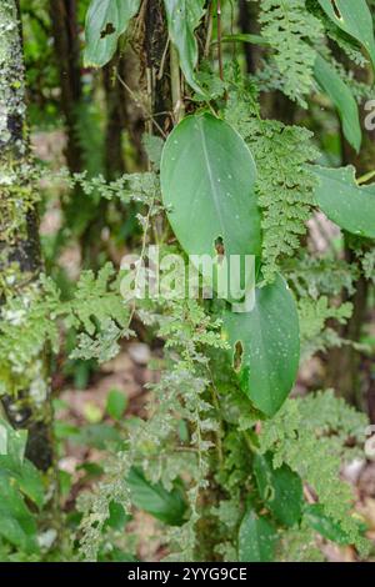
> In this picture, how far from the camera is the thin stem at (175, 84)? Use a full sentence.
The image puts the thin stem at (175, 84) at a depth of 0.825 m.
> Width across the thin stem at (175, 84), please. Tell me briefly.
For the thin stem at (175, 84), the width is 0.007 m.
